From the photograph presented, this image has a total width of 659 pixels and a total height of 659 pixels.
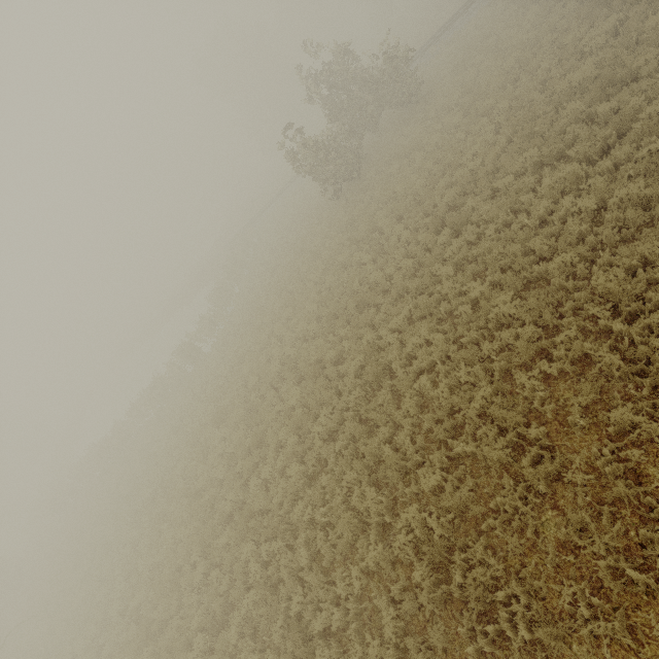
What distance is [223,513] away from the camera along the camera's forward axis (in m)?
11.8

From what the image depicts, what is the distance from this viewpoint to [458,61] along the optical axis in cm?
2050

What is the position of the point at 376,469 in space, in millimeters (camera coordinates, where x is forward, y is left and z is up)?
(8445, -1201, -3576)

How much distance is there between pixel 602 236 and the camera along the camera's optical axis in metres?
7.05

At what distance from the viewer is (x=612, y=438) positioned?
18.6ft

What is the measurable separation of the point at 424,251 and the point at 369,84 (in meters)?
15.3

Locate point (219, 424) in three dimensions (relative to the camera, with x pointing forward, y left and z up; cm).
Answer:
(1648, 549, -477)

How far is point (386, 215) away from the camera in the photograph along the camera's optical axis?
16.7 meters

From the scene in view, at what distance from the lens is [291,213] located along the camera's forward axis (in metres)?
30.3

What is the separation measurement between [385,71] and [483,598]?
25319 mm

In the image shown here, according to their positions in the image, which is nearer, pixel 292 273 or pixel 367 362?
pixel 367 362

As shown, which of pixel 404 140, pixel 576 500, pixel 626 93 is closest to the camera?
pixel 576 500

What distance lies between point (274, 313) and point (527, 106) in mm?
15157

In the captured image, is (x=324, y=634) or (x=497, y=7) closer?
(x=324, y=634)

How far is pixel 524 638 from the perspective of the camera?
5086 mm

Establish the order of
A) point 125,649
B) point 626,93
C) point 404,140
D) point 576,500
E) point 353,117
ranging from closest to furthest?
point 576,500
point 626,93
point 125,649
point 404,140
point 353,117

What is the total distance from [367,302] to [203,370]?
48.6 feet

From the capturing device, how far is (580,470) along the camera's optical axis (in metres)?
5.56

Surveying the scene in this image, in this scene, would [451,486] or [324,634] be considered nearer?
[451,486]
